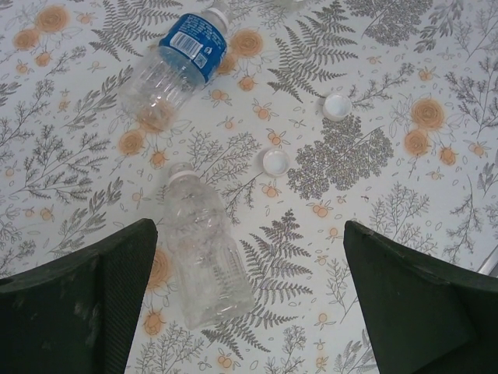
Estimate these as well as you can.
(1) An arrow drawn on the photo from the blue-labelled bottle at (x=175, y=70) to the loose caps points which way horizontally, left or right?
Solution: right
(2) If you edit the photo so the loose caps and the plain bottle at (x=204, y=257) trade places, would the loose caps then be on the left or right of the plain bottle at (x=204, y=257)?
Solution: left
